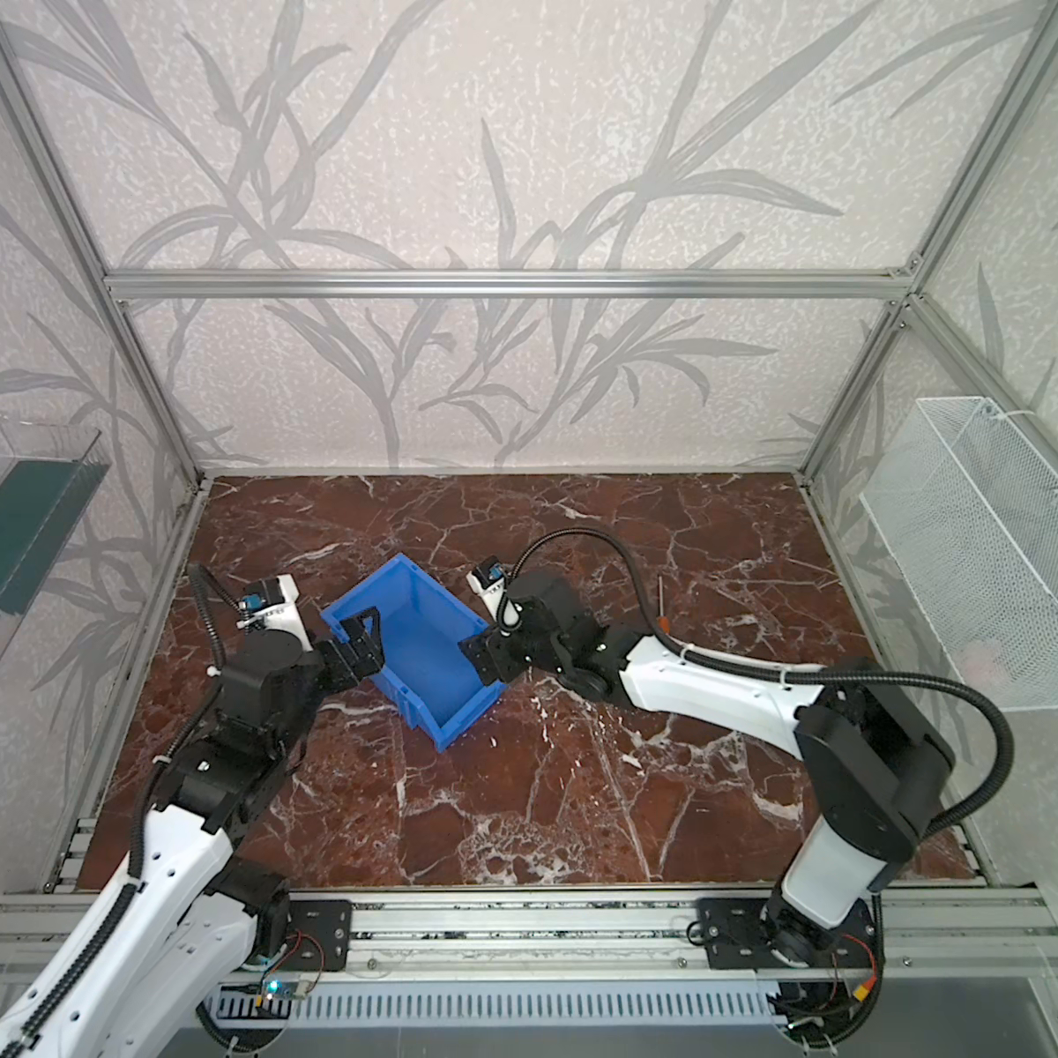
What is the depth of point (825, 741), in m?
0.458
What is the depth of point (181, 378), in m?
1.107
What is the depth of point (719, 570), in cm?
109.9
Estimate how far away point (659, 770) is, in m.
0.881
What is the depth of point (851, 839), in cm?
49.8
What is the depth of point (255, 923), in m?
0.631
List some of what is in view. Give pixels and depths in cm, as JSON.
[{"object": "aluminium frame horizontal bar", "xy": [852, 284], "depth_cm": 95.6}]
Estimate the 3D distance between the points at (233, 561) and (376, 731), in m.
0.407
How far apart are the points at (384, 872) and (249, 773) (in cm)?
34.6
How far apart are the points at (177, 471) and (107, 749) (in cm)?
52.5
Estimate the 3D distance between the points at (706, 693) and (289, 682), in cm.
36.5
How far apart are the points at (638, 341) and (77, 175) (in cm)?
84.1
